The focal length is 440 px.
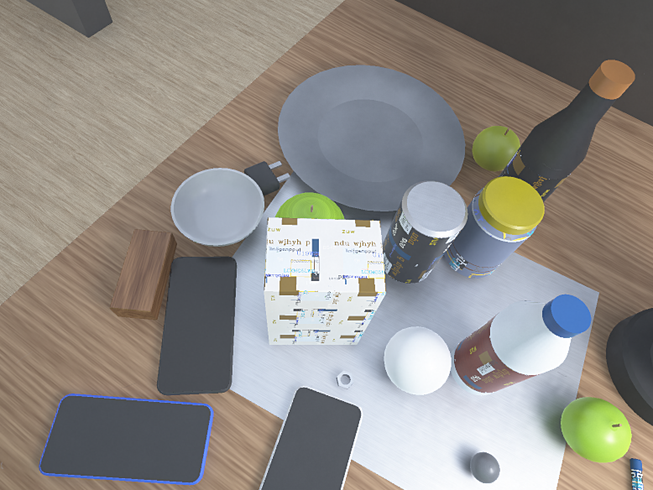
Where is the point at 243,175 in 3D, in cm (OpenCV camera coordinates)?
(-10.0, -8.4, 53.2)

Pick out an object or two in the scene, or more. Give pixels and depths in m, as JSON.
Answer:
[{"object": "block", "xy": [144, 275], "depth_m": 0.469}, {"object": "can", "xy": [422, 230], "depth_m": 0.416}, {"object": "charger", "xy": [266, 176], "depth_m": 0.552}, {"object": "ball", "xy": [417, 360], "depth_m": 0.415}]

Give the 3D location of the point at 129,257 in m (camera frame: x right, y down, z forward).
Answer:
(-0.212, 0.013, 0.477)

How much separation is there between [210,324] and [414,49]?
1.789 ft

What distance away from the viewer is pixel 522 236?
1.448ft

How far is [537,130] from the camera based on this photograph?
455 mm

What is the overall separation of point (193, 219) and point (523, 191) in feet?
1.211

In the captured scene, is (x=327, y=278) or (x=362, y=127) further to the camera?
(x=362, y=127)

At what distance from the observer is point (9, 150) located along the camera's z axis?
160.1cm

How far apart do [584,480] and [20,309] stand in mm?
606

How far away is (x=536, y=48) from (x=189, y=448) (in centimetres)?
74.0

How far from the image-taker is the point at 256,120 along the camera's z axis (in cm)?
61.8

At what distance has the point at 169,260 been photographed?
49.8 cm

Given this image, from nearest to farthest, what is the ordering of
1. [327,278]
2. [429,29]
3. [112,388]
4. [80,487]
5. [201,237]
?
1. [327,278]
2. [80,487]
3. [112,388]
4. [201,237]
5. [429,29]

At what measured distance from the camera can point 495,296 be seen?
52.4 centimetres

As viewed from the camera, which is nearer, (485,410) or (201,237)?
(485,410)

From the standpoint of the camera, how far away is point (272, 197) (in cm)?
56.2

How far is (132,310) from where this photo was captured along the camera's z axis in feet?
1.484
